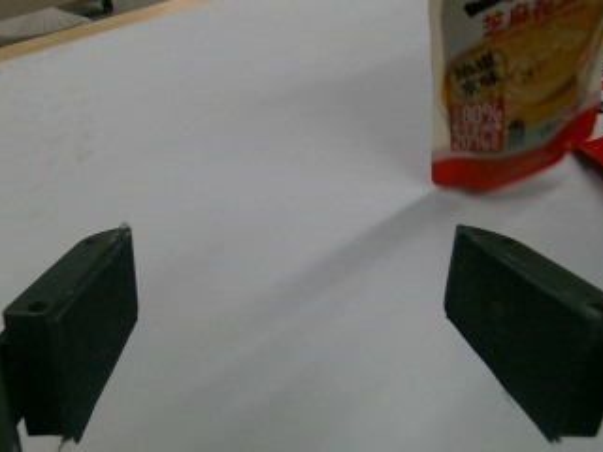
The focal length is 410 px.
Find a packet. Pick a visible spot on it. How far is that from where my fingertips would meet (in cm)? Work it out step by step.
Where the fingertips would meet: at (282, 253), depth ≈ 11.4 cm
Packet: at (521, 49), depth ≈ 17.7 cm
Ahead = object depth - fingertip depth = 17.7 - 11.4 = 6.3 cm
Right of the fingertips ≈ 11.0 cm
Down from the fingertips ≈ -8.5 cm
Distance = sqrt(ahead^2 + right^2 + down^2) = sqrt(6.3^2 + 11.0^2 + (-8.5)^2) = 15.3 cm
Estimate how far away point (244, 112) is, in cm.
29.6
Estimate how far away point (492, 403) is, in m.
0.156
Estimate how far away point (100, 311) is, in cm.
8.0
